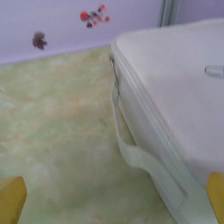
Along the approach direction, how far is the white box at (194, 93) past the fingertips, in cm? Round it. About 9 cm along the axis.
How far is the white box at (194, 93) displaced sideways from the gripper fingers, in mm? 76 mm to the right to line up with the white box at (194, 93).
